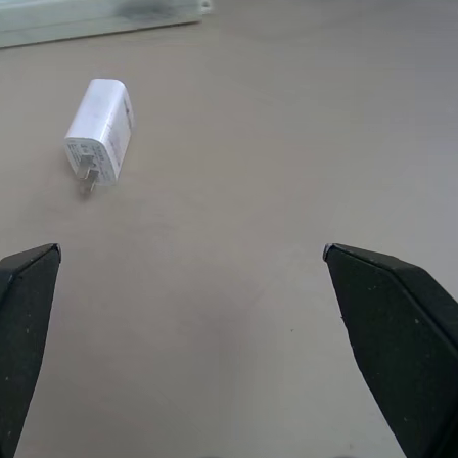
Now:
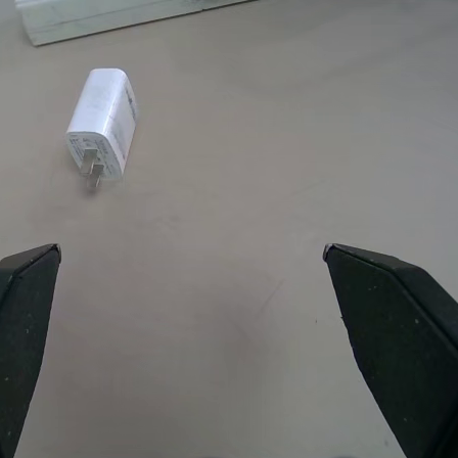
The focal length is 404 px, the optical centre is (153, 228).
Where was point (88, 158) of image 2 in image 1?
[84, 164]
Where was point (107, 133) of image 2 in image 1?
[104, 140]
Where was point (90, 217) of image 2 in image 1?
[84, 220]
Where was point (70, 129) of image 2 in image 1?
[68, 135]
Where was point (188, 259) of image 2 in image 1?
[178, 262]
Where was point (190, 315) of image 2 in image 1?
[178, 315]
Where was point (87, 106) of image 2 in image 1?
[86, 114]
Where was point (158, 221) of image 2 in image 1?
[150, 226]
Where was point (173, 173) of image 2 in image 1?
[165, 181]
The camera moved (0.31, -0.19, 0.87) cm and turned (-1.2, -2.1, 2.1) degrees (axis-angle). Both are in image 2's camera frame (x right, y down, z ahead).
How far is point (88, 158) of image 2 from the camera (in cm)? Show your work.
In image 1: (84, 164)
Lens distortion: small
Corrected for the turn = (84, 164) rotated by (1.2, 2.1, -2.1) degrees = (96, 158)
Parallax in x = 96 - 88 = 8 px, too small to triangulate
Depth: about 18.9 cm
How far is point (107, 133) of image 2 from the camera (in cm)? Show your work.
In image 1: (104, 140)
Lens distortion: small
Corrected for the turn = (104, 140) rotated by (1.2, 2.1, -2.1) degrees = (115, 133)
Parallax in x = 115 - 107 = 8 px, too small to triangulate
Depth: about 17.7 cm
